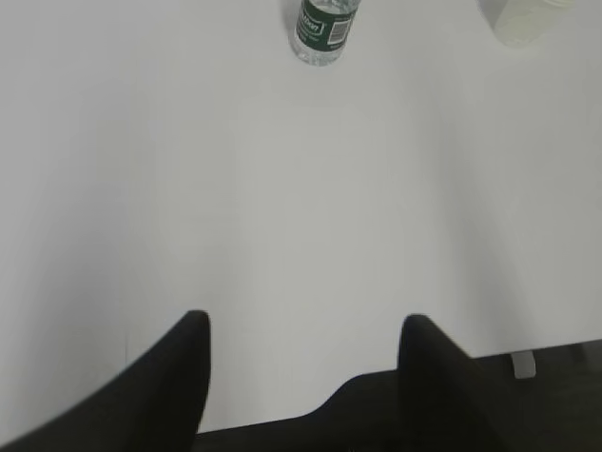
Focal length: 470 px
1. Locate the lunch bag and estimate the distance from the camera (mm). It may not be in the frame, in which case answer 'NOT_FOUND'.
NOT_FOUND
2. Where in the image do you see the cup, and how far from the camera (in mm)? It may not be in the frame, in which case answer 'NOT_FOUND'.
(518,23), 539 mm
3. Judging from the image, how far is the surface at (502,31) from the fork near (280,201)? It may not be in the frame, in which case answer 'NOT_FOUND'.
NOT_FOUND
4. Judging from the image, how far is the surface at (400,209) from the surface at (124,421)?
around 408 mm
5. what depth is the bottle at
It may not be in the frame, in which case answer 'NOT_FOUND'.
around 460 mm
